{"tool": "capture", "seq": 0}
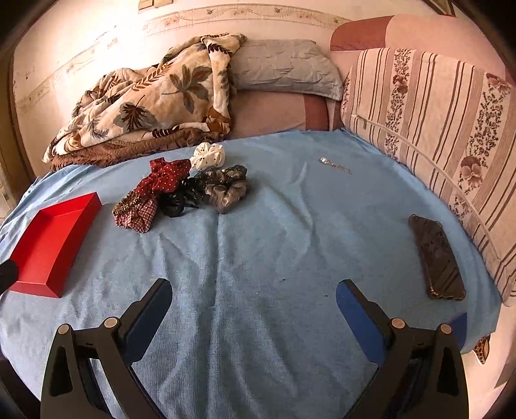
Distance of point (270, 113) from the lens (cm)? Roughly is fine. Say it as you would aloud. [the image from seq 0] fifty-seven centimetres
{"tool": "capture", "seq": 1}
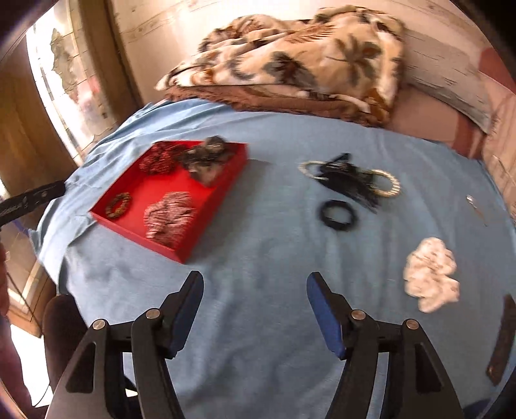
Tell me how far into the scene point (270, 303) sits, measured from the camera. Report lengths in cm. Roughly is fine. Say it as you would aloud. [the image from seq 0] nineteen centimetres
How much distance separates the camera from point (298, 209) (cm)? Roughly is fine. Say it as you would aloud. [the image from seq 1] twenty-eight centimetres
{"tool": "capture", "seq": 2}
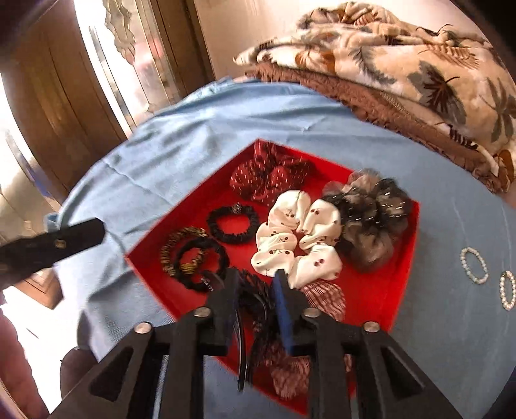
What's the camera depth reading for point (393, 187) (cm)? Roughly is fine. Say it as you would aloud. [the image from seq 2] sixteen centimetres
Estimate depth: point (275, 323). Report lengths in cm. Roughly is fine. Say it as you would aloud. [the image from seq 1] nineteen centimetres
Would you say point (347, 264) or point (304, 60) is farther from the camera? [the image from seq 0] point (304, 60)
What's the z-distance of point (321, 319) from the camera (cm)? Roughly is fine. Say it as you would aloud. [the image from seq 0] seventeen centimetres
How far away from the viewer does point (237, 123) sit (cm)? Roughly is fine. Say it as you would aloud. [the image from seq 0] fifty-seven centimetres
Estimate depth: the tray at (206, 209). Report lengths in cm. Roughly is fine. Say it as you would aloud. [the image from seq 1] twenty-seven centimetres
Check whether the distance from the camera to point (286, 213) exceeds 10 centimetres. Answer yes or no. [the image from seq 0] yes
